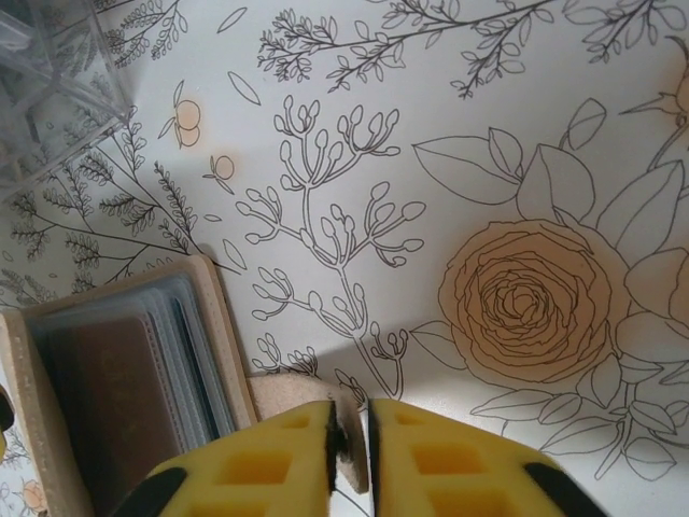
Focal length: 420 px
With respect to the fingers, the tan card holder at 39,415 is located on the left.
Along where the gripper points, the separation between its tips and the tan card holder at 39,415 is 12 millimetres.
